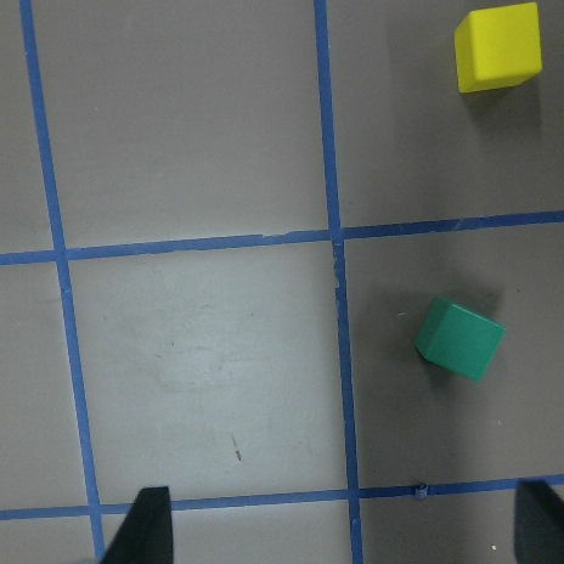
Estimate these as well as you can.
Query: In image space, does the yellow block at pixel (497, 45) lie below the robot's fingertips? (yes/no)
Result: No.
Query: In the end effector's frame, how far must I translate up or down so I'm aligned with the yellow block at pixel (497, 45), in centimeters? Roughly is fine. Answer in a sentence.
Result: In the gripper frame, the vertical correction needed to align with the yellow block at pixel (497, 45) is 21 cm up.
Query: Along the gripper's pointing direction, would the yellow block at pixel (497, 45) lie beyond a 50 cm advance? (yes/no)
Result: no
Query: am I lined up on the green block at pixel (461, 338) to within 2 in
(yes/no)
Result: no
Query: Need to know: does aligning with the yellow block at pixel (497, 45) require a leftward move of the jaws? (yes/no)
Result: no
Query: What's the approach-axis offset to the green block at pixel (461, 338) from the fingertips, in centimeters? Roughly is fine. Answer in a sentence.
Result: Projected onto the approach axis, the distance from the fingertips to the green block at pixel (461, 338) comes to 29 cm.
